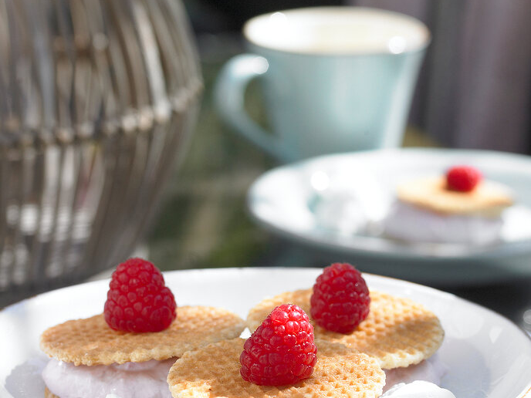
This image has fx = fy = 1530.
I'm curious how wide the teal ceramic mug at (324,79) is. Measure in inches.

About 3.6 inches across.

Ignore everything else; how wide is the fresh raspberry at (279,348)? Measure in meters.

My estimate is 0.027 meters.

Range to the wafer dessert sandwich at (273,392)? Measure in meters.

Approximately 0.480 meters.

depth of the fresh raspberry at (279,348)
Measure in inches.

Close to 18.7 inches.

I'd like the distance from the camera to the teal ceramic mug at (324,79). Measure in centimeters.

It's roughly 92.5 centimeters from the lens.

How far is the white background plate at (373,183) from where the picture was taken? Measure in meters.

The camera is 0.884 meters from the white background plate at (373,183).

